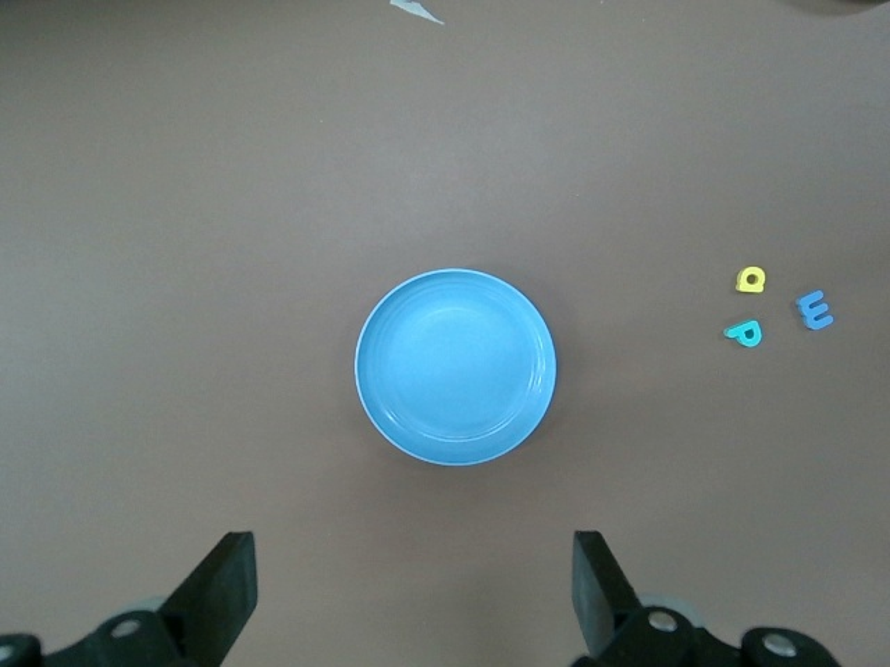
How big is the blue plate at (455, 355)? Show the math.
Actual span ≈ 19.7 cm
Edge pixels: (355, 367), (555, 367)
Span in pixels = 555 − 355 = 200 px
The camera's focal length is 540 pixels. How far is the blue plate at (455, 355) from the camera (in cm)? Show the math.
Depth = focal length × actual span / span in pixels = 540 × 19.7 / 200 = 53.2 cm
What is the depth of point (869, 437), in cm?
54.9
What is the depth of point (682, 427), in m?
0.56
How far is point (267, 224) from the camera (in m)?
0.54
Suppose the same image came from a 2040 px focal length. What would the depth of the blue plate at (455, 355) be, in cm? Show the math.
Depth = focal length × actual span / span in pixels = 2040 × 19.7 / 200 = 200.9 cm
